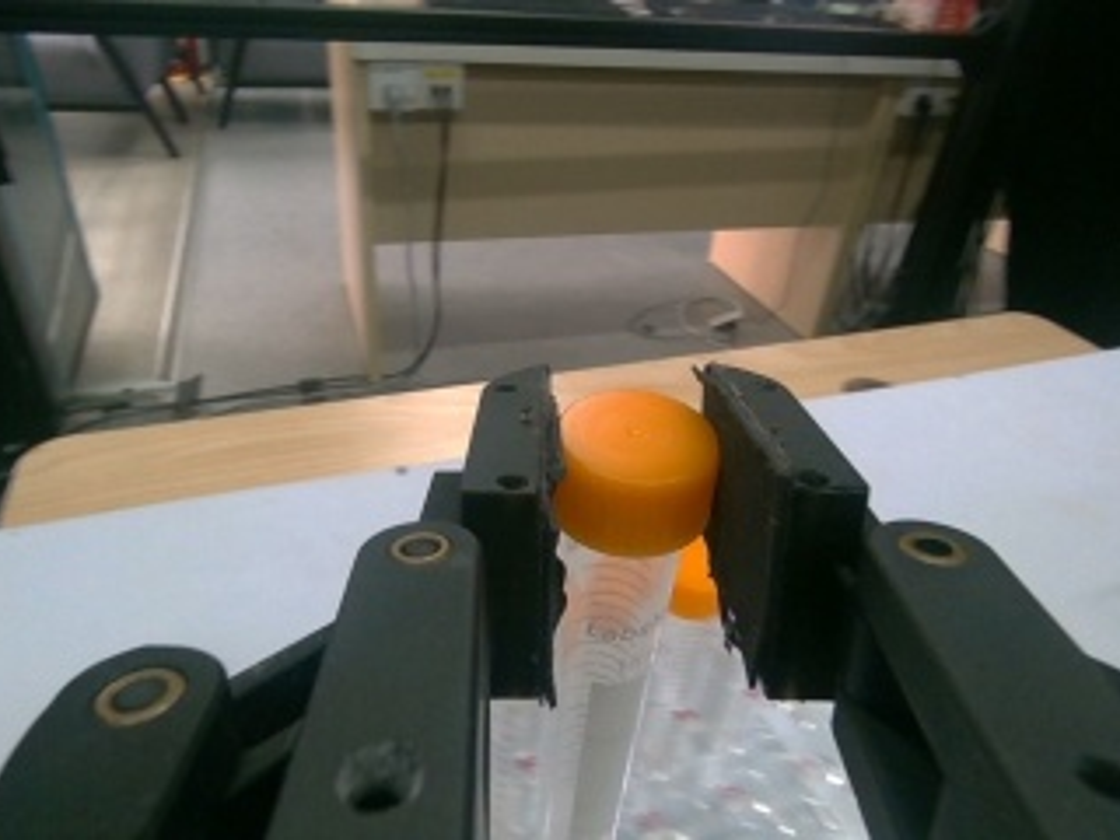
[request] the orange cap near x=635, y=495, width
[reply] 19 mm.
